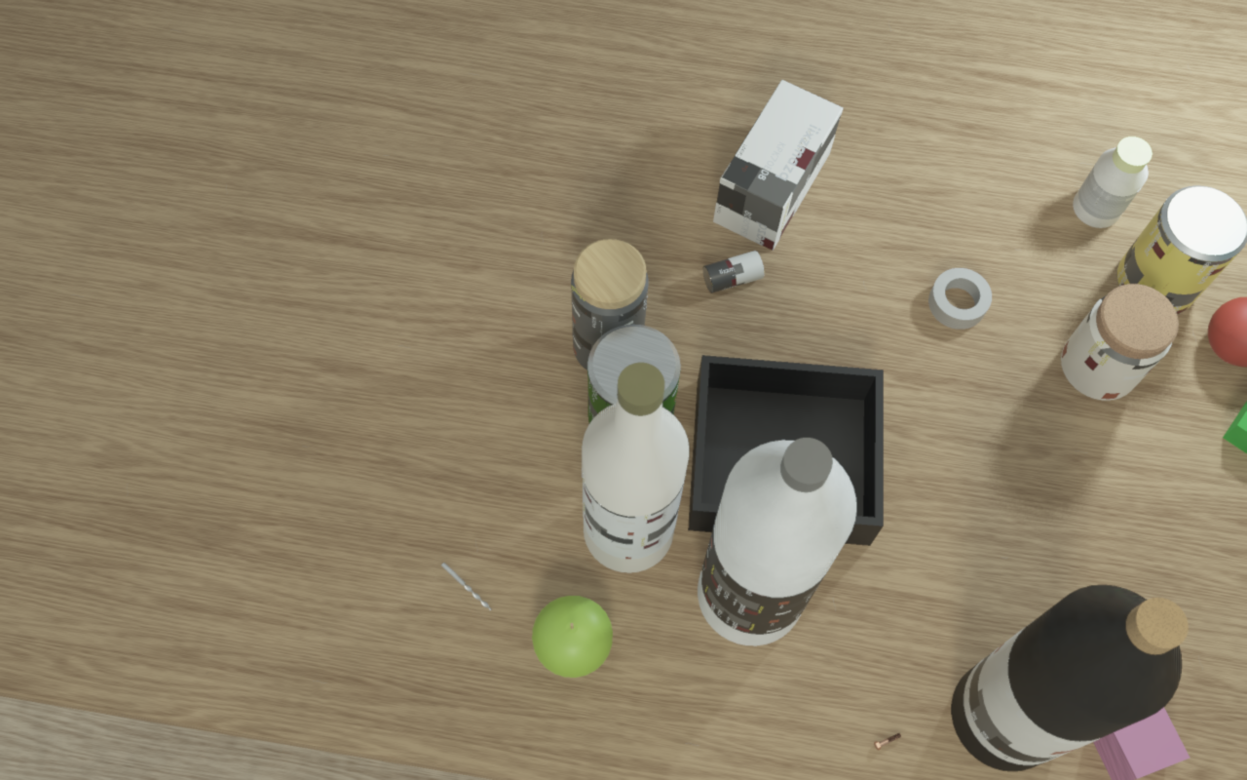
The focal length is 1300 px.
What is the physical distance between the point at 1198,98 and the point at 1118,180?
0.205 meters

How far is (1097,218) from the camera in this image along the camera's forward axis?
3.972ft

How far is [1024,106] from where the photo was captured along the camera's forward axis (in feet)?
4.188

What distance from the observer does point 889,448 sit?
1.129m

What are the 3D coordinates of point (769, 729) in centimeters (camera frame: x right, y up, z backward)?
(11.5, -26.9, -103.1)

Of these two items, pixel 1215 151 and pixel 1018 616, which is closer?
pixel 1018 616

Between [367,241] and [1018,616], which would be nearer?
[1018,616]

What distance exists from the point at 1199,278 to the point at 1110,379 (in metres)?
0.118

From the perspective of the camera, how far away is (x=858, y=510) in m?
1.103

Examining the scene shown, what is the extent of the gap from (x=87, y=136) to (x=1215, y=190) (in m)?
1.025

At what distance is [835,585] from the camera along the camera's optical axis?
3.541 feet

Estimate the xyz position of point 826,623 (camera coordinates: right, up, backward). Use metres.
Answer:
(0.166, -0.191, -1.066)

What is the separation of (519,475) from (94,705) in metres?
0.382

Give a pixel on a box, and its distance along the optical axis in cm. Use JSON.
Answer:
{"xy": [776, 164], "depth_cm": 115.4}

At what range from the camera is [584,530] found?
1078 mm

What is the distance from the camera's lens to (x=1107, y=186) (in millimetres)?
1169

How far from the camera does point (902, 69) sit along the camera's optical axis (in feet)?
4.235

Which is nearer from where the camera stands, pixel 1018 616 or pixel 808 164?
pixel 1018 616
